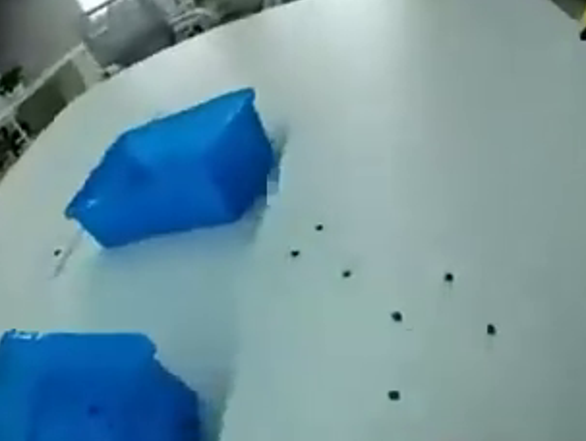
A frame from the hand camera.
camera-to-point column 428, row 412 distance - 15.4 centimeters
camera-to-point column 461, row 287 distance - 19.2 centimeters
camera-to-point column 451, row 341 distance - 17.4 centimeters
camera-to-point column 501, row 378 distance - 15.1 centimeters
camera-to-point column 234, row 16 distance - 420.2 centimeters
